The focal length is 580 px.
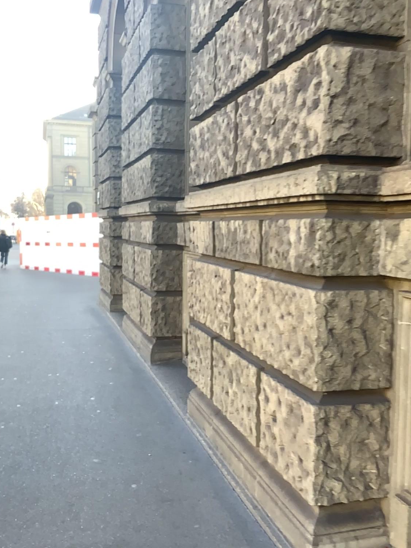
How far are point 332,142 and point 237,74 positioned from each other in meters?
1.15

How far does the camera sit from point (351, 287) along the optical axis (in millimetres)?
2575

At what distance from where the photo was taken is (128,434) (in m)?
4.30

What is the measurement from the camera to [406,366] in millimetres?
2478

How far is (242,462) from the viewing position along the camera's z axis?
137 inches

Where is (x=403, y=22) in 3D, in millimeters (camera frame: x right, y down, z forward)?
(841, -1065, 2467)

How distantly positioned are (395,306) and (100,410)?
3038mm

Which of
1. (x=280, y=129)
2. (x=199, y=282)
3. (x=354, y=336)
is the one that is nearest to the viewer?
(x=354, y=336)

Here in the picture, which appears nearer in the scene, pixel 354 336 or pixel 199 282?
pixel 354 336

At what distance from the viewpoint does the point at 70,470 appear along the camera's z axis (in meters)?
3.70

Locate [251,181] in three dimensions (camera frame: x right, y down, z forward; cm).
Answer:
(25, -51, 318)

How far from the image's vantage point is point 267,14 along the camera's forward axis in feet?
9.69

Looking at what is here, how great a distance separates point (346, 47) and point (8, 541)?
2791 millimetres

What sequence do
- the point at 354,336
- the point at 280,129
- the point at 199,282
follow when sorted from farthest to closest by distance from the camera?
1. the point at 199,282
2. the point at 280,129
3. the point at 354,336

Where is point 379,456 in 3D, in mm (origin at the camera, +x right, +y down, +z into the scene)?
(776, 816, 2617)

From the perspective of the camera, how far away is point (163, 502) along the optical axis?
3.26 m

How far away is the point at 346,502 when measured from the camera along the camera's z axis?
262 cm

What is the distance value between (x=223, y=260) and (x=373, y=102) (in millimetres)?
1539

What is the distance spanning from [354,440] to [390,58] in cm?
167

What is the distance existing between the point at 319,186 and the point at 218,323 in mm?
1447

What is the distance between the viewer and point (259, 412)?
3.15m

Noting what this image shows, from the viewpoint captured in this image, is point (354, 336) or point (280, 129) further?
point (280, 129)
